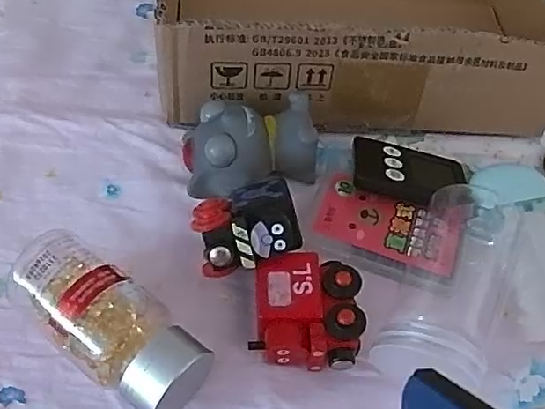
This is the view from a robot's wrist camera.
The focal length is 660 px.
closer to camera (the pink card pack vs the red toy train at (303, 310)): The red toy train.
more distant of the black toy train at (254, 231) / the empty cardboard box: The empty cardboard box.
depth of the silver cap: 25.3 cm.
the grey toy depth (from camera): 33.8 cm.
